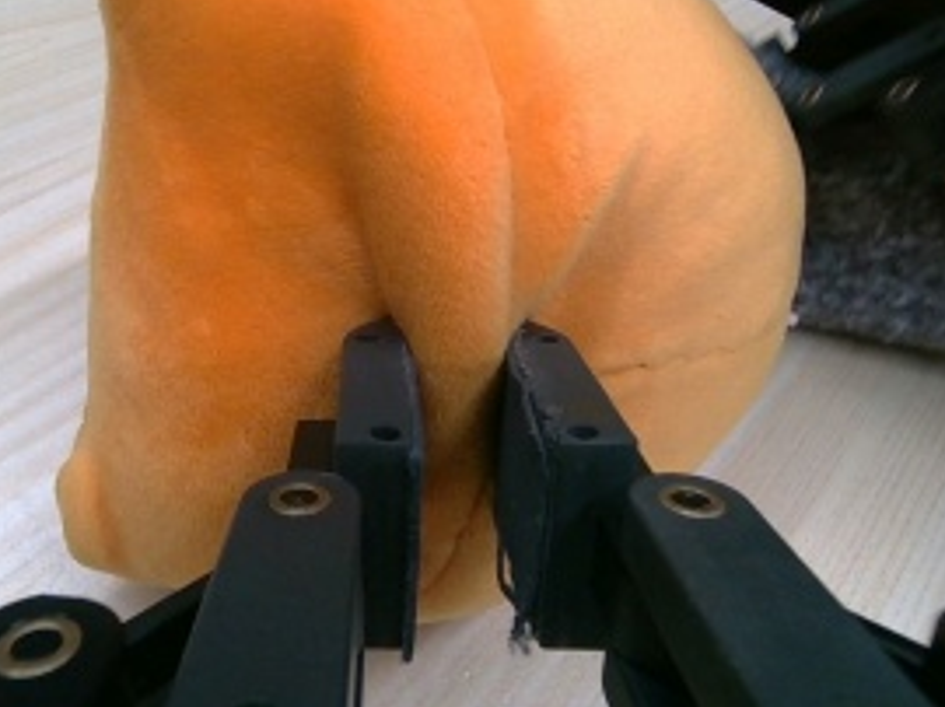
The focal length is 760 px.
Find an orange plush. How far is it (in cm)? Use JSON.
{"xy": [432, 190], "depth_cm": 8.6}
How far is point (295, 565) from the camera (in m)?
0.062
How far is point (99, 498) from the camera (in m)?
0.119
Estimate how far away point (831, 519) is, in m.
0.181
